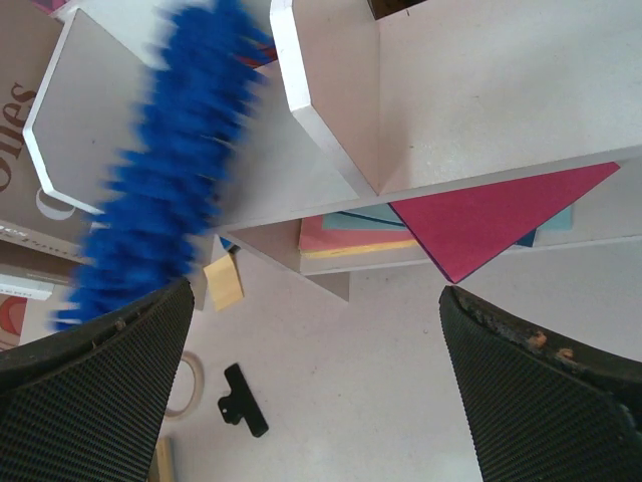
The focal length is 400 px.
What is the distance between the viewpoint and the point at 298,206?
26.7 cm

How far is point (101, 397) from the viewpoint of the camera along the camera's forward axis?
8.9 centimetres

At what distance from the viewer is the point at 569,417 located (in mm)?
74

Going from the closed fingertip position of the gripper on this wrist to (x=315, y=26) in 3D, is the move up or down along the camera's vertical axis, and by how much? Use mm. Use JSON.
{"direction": "up", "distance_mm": 116}

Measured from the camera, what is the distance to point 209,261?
0.635 metres

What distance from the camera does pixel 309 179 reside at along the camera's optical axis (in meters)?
0.271

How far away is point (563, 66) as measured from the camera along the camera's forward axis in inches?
8.42

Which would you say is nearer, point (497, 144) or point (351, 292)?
point (497, 144)

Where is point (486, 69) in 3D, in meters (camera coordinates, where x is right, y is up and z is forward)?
(0.099, 0.105, 0.235)

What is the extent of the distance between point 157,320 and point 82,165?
20.7cm

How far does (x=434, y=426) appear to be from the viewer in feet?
1.335

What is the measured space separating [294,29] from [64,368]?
0.476ft

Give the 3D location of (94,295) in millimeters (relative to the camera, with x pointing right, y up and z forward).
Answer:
(-124, -28, 218)

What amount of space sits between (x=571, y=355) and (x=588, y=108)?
0.565 feet

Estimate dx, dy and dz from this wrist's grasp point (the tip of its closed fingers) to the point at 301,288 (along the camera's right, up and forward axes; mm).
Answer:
(-24, -41, 391)

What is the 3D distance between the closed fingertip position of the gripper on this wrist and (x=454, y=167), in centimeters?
12.3

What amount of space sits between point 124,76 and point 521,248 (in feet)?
1.117

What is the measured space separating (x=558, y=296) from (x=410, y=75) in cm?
27.7

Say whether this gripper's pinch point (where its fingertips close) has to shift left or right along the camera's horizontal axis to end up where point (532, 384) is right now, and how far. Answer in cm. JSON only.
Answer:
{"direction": "right", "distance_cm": 4.8}

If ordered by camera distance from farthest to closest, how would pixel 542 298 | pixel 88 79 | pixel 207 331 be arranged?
pixel 207 331 > pixel 542 298 > pixel 88 79

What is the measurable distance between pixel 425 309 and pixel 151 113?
13.65 inches

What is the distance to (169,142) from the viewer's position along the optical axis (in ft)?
0.741

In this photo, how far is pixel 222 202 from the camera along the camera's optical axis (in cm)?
30.4

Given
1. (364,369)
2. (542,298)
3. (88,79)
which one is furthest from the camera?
(364,369)

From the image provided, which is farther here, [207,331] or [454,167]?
[207,331]

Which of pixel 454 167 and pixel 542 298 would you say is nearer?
pixel 454 167

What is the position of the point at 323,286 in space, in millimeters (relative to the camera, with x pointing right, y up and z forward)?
(4, -46, 443)
